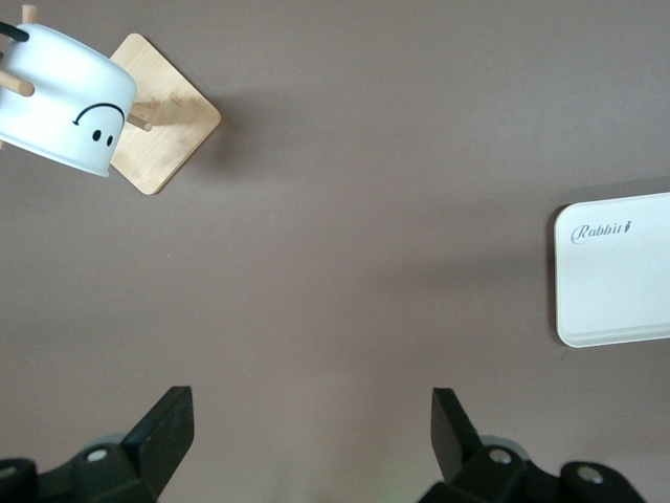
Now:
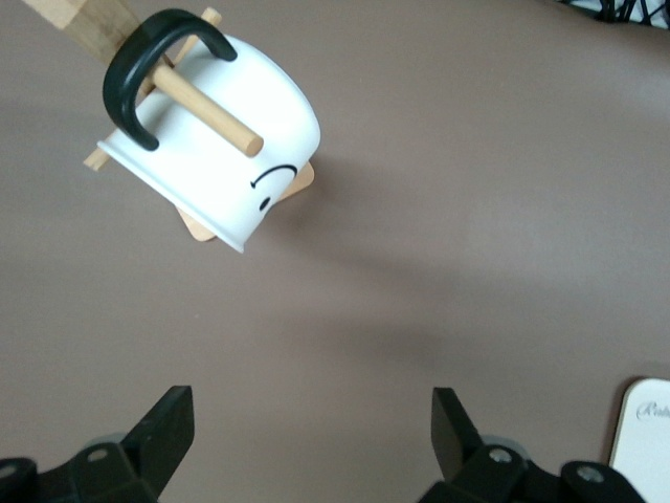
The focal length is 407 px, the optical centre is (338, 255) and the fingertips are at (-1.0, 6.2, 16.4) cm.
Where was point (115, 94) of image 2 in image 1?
out of view
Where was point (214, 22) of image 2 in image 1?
[29, 14]
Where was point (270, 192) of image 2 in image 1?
[99, 126]
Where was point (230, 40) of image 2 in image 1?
[23, 24]
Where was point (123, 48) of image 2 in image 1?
out of view
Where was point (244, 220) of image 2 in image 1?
[83, 149]
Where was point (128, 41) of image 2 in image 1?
out of view
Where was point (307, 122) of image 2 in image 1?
[100, 67]
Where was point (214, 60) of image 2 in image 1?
[17, 43]
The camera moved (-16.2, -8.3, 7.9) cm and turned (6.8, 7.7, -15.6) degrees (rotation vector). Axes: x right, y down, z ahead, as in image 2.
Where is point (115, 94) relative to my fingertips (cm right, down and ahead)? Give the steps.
Match in image 1: out of view, so can't triangulate
Depth by eye ~ 16.4 cm
Right of the camera ~ -9.1 cm
Down from the camera ~ -6.6 cm
Offset = (right, down, depth) - fingertips = (-9.1, -6.6, 16.4) - (-1.0, 6.2, 16.4) = (-8.1, -12.8, 0.0) cm
Between the fingers? no
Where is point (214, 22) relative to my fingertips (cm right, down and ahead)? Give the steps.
Match in image 1: (29, 14)
Lens distortion: small
With the camera's turn undone = (29, 14) rotated by (-6.8, -7.7, 15.6) degrees = (38, -27)
Disparity in x = 38 - 214 = -176 px
Pixels from centre = 38 - 338 = -300 px
Depth = (focal length * move right - pixels from centre * move ahead) / disparity = (407 * (-16.2) - (-300) * 7.9) / (-176) = (-6593.4 - (-2370)) / (-176) = -4223.4 / (-176) = 24.0 cm
Right of the camera ~ -7.4 cm
Down from the camera ~ -13.9 cm
Offset = (right, down, depth) - fingertips = (-7.4, -13.9, 24.0) - (-1.0, 6.2, 16.4) = (-6.4, -20.1, 7.6) cm
Between the fingers? no
